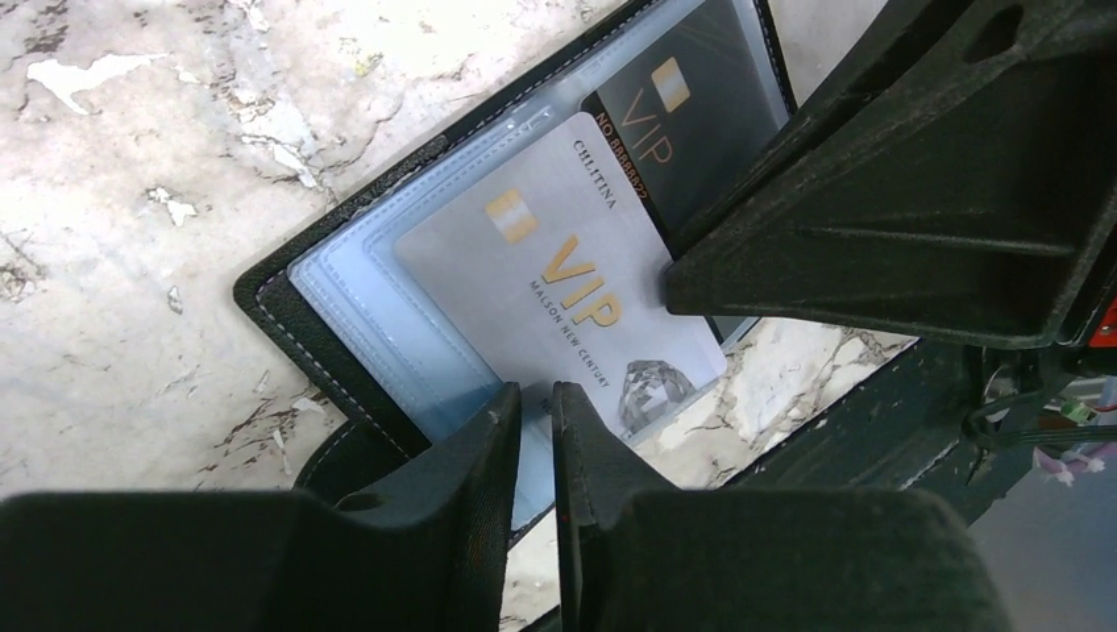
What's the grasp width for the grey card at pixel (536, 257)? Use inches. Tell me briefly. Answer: 2.2 inches or so.
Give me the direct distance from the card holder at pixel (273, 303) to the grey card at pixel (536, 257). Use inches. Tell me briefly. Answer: Close to 2.4 inches.
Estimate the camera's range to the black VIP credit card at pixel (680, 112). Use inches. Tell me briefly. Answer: Looks like 5.9 inches.
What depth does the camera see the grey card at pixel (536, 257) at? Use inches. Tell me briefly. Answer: Roughly 5.5 inches.
